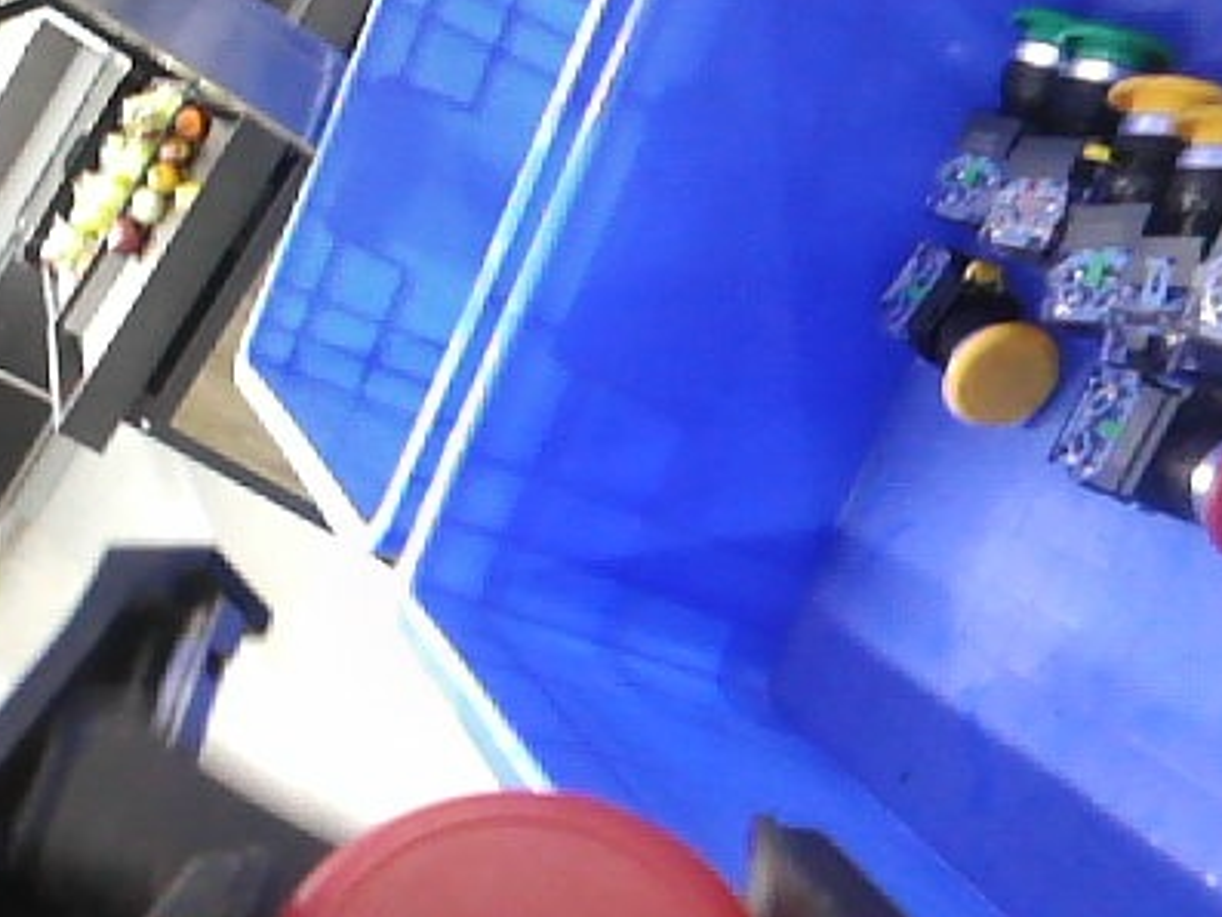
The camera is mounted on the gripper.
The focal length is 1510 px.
**Is the breadth of the yellow button at 1001,373 smaller than 2 centimetres? (yes/no)**
No.

